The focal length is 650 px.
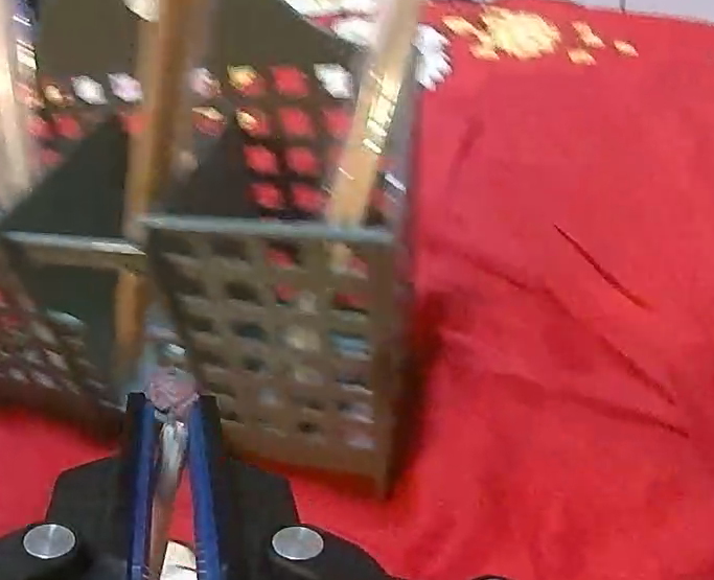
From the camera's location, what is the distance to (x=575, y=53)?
42.3 centimetres

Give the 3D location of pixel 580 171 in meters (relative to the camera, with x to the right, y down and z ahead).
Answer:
(0.121, -0.059, 0.322)

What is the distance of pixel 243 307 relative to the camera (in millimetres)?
164

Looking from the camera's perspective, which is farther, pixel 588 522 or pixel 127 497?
pixel 588 522

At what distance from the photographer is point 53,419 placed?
229 mm

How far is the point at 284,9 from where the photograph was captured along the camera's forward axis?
178mm

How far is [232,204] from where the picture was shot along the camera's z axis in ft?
0.67

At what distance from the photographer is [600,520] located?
18.7 centimetres

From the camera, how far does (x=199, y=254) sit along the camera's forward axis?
153 mm

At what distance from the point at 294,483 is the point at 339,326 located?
0.247 feet

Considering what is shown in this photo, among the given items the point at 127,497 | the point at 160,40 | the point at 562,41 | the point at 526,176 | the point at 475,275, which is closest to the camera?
the point at 127,497

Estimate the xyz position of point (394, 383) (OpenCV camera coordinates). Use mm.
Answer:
(11, 25, 176)

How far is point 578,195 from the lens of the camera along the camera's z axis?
0.31m

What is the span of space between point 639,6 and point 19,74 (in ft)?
4.22

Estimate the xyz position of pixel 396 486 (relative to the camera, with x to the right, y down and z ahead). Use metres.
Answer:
(0.015, 0.064, 0.207)

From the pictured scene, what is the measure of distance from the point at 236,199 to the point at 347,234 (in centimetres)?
7.6

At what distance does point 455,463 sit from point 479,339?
0.175 ft

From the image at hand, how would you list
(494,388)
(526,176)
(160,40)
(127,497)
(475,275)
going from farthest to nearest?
(526,176) → (475,275) → (494,388) → (160,40) → (127,497)

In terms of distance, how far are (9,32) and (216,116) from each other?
0.09 metres

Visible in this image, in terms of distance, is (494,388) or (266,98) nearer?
(266,98)

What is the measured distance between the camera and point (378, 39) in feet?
0.57

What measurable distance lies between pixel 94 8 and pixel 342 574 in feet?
0.62
